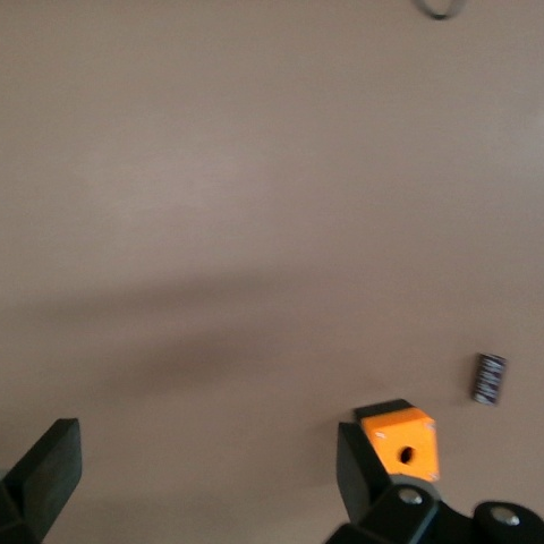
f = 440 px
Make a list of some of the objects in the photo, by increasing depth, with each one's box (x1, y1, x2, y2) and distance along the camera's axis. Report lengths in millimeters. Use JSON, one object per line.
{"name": "orange block", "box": [360, 408, 440, 482], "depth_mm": 505}
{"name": "small black cylinder", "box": [471, 354, 507, 406], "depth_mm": 558}

